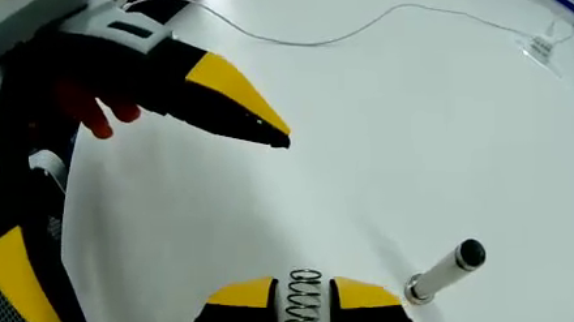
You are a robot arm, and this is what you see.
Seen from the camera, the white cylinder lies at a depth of 75 millimetres.
